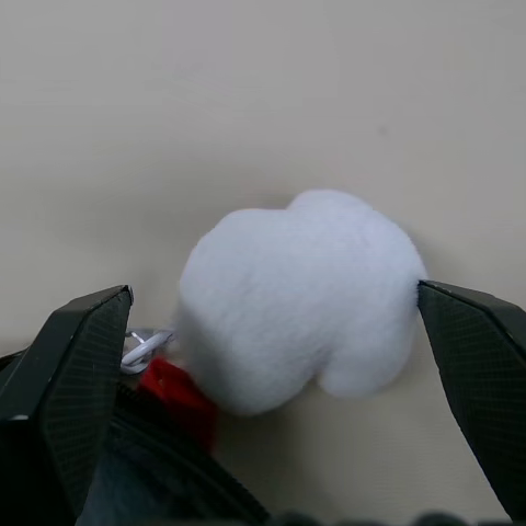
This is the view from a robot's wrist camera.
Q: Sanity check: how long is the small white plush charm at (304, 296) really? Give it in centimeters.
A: 6.1 cm
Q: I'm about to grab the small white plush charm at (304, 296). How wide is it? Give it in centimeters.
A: 4.1 cm
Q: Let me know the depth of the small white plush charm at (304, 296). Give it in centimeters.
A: 9.2 cm
